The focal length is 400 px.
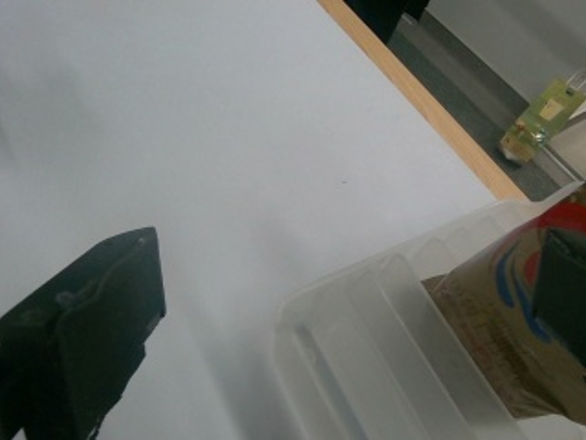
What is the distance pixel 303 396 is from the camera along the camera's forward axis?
241mm

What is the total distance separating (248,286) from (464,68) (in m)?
1.72

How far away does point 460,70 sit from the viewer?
1644mm

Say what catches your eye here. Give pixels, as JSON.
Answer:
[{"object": "clear plastic bin", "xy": [365, 367]}]

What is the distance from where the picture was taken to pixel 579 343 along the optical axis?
0.248 ft

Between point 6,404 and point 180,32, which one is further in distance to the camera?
point 180,32

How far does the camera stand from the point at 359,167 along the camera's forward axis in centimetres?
35.1

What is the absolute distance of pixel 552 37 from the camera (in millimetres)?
1337

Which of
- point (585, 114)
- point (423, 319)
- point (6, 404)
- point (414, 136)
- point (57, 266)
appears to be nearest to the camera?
point (6, 404)

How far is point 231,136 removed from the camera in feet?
1.11

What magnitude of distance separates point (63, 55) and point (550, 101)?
56.85 inches

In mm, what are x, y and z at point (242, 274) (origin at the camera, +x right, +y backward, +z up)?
(-34, -276, -37)

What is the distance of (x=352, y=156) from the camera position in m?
0.35

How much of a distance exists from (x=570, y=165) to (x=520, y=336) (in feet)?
5.12

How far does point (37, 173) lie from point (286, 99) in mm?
211

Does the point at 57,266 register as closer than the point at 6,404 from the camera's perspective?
No

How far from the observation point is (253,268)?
280 mm

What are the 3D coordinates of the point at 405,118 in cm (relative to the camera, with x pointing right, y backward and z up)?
(11.5, -39.9, 10.3)
